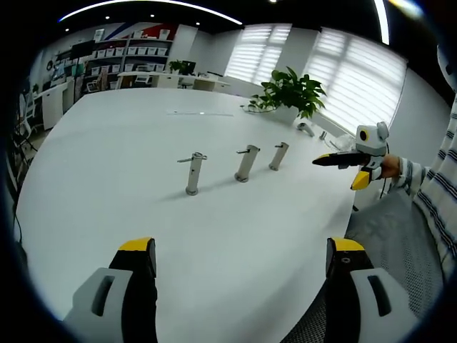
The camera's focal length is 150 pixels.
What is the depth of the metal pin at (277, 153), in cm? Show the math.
Real size ≈ 6.8 cm
Endpoints: (271, 169), (283, 142)
Size in the image = sqrt((283 - 271)^2 + (169 - 142)^2) = 30 px
Depth = focal length * real size / size in the image = 150 * 6.8 / 30 = 34.0 cm
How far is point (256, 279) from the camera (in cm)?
13.7
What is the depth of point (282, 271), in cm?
15.2
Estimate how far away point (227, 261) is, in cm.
14.8
